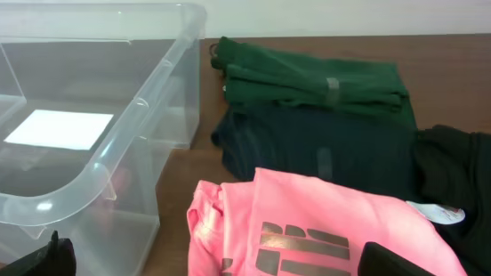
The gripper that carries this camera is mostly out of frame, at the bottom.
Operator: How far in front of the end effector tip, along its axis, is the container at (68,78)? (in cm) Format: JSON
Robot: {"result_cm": 33.2}
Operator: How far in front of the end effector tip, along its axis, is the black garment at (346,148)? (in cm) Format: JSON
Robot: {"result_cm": 19.3}
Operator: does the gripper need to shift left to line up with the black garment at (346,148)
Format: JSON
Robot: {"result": false}
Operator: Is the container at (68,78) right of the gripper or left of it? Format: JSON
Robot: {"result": "left"}
